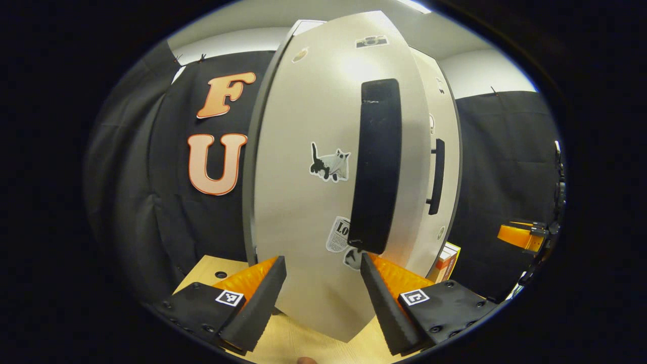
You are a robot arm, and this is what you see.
What's farther from the viewpoint: the spot at pixel (249, 112) or the spot at pixel (250, 155)? Answer: The spot at pixel (249, 112).
The spot at pixel (264, 86) — depth in cm? Round it. Answer: 24 cm.
Find the depth of the spot at pixel (238, 75). Report lengths in cm. Round it. Answer: 58 cm.
Is the spot at pixel (242, 166) further away from the camera than the spot at pixel (251, 218)? Answer: Yes.
At what distance from the camera does the spot at pixel (242, 125) appear in cm? Round it. Answer: 62 cm.
how far is the spot at pixel (238, 75) from the spot at pixel (242, 166) in real life
Report lengths in cm. Round it. Answer: 58 cm.
Straight-line distance, the spot at pixel (242, 125) to the spot at pixel (249, 112) in cm? Round it. Answer: 8 cm.
